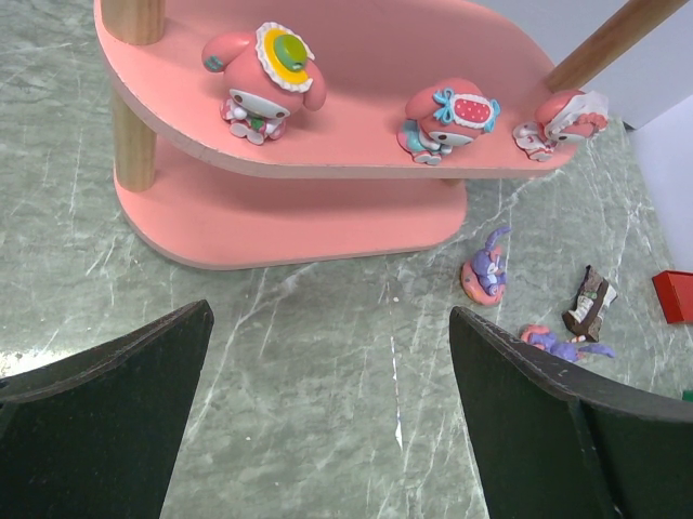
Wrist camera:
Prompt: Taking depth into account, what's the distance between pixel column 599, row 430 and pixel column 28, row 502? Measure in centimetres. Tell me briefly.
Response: Somewhere around 9.0cm.

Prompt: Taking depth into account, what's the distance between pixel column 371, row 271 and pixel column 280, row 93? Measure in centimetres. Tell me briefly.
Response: Somewhere around 29.6cm.

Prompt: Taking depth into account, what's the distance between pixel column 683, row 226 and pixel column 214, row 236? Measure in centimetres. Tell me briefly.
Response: Somewhere around 85.7cm.

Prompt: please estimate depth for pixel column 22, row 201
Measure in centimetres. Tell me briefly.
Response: Its depth is about 35.2cm.

